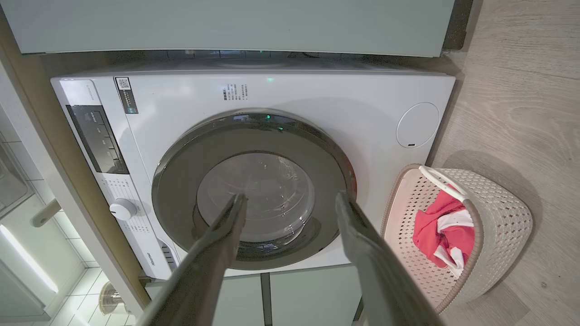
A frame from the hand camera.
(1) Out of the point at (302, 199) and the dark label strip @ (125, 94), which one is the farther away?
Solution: The point at (302, 199) is the farther one.
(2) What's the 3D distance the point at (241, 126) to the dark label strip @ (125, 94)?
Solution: They're about 0.232m apart.
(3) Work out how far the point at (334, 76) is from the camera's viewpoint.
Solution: About 0.447m.
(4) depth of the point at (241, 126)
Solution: About 0.412m from the camera.
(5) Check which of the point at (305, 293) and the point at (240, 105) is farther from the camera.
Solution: Farther: the point at (305, 293)
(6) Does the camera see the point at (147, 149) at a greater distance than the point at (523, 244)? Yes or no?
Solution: Yes.
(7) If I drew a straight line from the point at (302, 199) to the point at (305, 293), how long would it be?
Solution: It comes to 0.419m.
